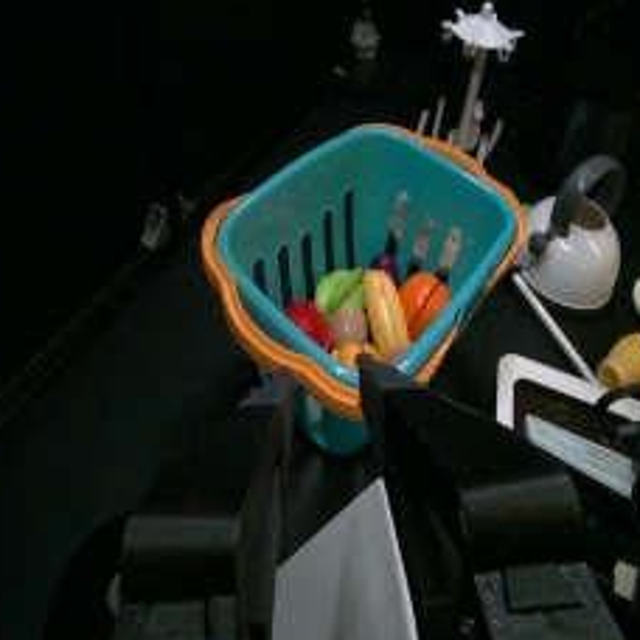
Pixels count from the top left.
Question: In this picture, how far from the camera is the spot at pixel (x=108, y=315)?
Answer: about 16.6 in

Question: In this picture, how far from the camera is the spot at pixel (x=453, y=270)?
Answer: about 17.1 in

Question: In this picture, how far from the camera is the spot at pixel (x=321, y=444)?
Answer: about 13.8 in

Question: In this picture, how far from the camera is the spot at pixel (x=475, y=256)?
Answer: about 16.0 in

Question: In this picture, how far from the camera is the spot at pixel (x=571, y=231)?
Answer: about 18.2 in

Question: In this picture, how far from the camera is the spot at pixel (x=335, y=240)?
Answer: about 17.8 in

